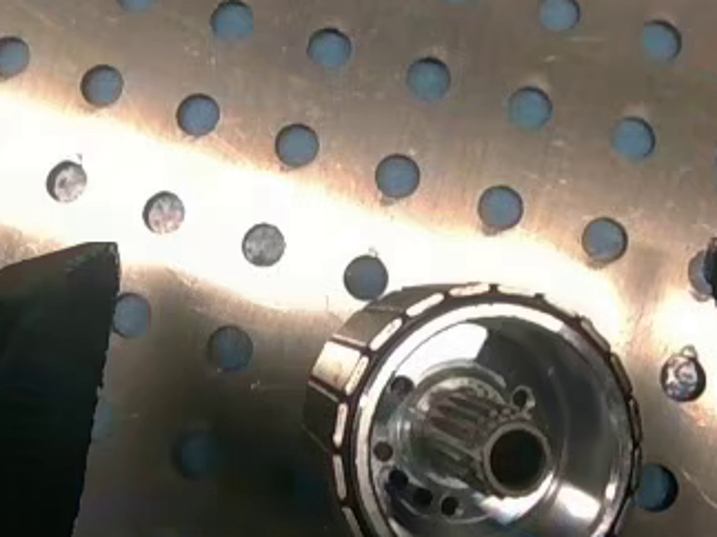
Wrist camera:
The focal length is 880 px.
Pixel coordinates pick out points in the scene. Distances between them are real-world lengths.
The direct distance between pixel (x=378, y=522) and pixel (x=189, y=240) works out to 6cm.
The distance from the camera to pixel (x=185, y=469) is 14cm.
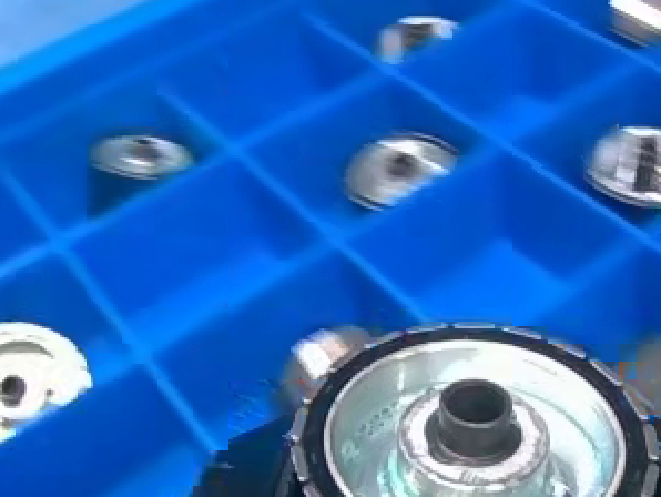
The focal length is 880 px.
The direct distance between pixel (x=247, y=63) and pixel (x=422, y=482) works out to 22cm.
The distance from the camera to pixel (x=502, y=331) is 10cm.
